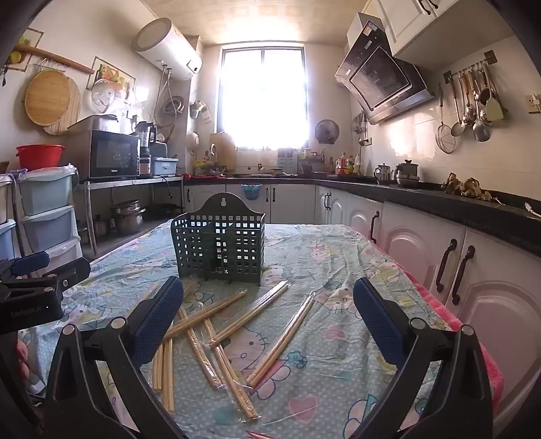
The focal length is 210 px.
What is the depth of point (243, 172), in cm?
239.8
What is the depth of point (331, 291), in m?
0.35
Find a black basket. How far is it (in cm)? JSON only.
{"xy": [218, 239], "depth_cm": 37.6}
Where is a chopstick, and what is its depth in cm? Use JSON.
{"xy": [265, 299], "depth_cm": 32.5}
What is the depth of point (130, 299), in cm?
29.1
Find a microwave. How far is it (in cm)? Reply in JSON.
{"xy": [100, 154], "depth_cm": 78.9}
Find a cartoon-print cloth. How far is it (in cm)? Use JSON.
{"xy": [331, 374], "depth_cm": 17.2}
